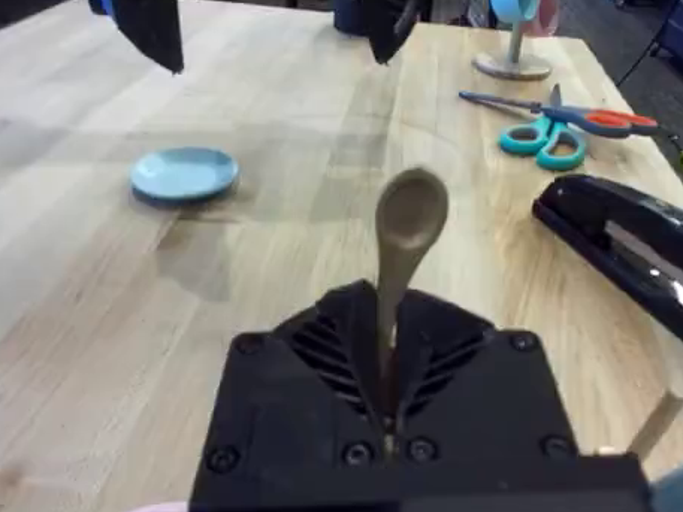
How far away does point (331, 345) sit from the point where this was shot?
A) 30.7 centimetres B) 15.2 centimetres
B) 15.2 centimetres
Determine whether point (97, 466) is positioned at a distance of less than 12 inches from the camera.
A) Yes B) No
A) Yes
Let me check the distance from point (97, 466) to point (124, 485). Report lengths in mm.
17 millimetres.
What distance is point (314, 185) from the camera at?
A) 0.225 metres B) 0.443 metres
B) 0.443 metres
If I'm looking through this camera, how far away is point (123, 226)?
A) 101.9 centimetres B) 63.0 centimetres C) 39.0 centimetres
C) 39.0 centimetres
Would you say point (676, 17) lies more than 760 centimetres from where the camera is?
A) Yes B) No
B) No
